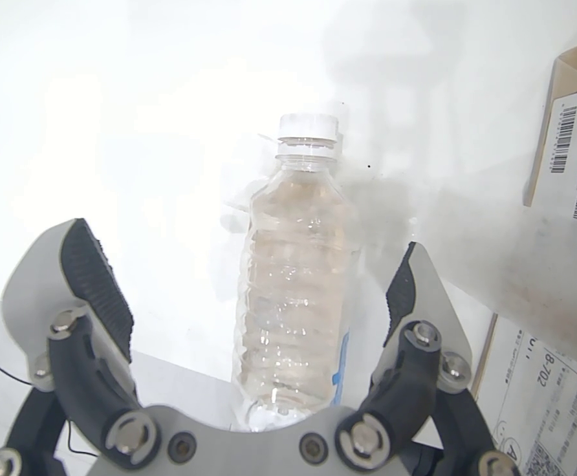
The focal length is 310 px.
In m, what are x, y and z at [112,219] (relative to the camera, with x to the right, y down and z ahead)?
(-0.127, -0.013, 0.209)

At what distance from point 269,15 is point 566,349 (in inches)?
8.99

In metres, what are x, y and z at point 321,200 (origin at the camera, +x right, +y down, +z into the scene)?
(0.016, -0.018, 0.155)

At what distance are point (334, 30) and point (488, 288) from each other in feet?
0.596

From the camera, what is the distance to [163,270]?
0.706 ft

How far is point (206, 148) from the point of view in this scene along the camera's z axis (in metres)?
0.194

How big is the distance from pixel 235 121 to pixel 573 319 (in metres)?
0.199

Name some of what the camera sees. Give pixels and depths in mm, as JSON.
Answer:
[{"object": "white cap", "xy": [308, 127], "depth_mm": 150}]

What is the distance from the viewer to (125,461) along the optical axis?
51mm

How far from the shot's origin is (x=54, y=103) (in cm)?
19.2

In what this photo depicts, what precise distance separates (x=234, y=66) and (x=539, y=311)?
215 mm

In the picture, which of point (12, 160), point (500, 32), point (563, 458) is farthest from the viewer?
point (12, 160)

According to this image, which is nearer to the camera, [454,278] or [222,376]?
[454,278]

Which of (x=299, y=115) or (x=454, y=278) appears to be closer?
(x=299, y=115)

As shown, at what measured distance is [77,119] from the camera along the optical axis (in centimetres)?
19.4

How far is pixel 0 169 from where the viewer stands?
206 mm

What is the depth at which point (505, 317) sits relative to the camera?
19.6cm

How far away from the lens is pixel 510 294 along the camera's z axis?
19.1 centimetres
